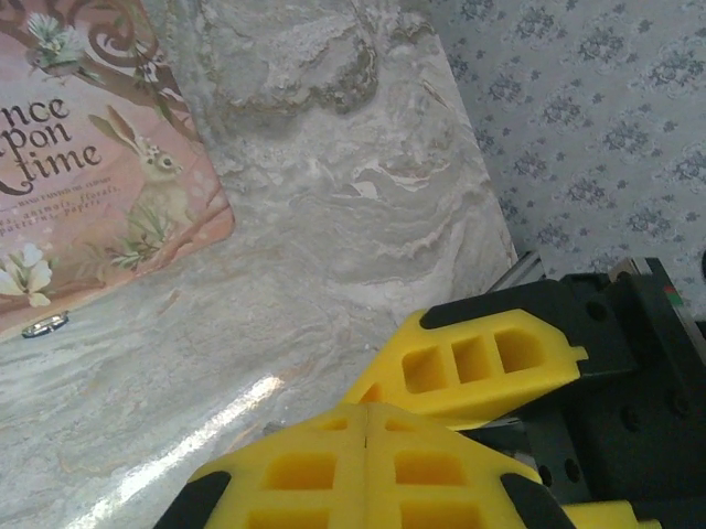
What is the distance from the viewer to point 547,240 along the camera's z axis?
0.643 m

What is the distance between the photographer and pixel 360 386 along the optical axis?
0.107 m

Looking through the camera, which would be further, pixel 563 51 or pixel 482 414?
pixel 563 51

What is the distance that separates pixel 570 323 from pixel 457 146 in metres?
0.517

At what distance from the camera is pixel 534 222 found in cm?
64.4

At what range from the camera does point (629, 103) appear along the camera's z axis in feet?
1.645

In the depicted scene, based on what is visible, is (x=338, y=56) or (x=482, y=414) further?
(x=338, y=56)

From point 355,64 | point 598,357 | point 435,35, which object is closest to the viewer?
point 598,357

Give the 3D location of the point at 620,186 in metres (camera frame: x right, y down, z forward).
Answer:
(0.343, -0.099, 0.546)

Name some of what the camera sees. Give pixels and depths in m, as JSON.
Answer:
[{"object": "marble tabletop", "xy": [365, 220], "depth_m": 0.474}]

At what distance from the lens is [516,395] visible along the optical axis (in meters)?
0.100

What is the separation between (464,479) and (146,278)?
0.324 meters

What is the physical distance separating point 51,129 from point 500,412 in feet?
0.850

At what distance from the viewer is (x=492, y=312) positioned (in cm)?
10.8

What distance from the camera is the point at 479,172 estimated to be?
60.7 centimetres

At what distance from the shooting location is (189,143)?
0.276 meters

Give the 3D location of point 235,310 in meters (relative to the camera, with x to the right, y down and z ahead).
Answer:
(-0.100, 0.040, 0.377)

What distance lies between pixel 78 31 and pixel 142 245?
4.91 inches
